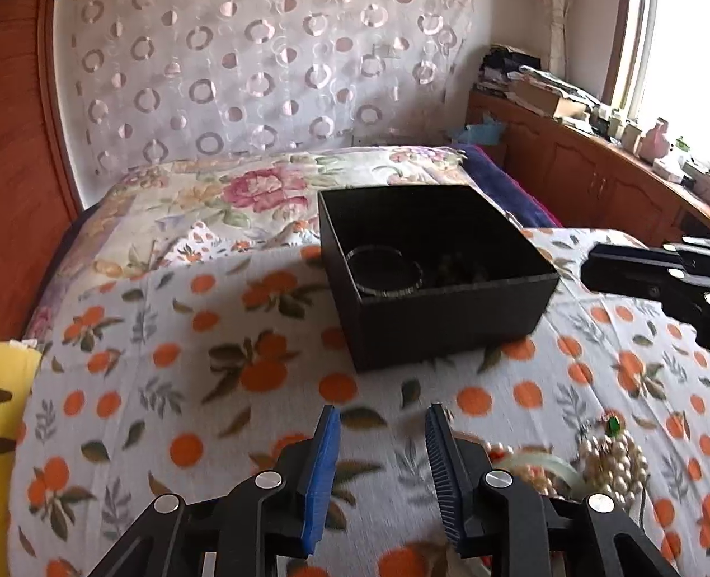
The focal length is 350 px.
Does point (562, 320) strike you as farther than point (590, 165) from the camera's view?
No

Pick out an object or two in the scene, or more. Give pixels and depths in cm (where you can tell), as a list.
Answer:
- floral quilt (250,195): 98.6 cm
- green stone (614,426): 15.8 cm
- thin bangle (385,273)
- cluttered wooden cabinet (609,161): 109.3 cm
- open black box (441,284)

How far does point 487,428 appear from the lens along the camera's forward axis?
16.7 cm

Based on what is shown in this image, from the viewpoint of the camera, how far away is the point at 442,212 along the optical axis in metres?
0.279

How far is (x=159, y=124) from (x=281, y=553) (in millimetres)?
2120

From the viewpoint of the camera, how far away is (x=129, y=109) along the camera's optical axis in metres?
1.434

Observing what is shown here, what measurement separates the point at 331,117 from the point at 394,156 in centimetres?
86.3

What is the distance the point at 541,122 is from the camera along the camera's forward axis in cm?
142.6

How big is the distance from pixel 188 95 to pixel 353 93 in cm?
93.5

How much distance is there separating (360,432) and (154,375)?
0.447ft

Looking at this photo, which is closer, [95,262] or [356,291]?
[356,291]

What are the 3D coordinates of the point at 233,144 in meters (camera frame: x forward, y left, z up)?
(1.798, 0.711, 0.847)

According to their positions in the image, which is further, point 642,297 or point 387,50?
point 387,50

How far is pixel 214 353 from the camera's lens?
204 mm

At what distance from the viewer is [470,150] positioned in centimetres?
131.9

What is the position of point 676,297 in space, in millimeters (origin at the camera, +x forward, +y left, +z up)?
(96, -133, 2)

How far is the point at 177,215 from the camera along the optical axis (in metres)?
0.890

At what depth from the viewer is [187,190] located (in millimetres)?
1006
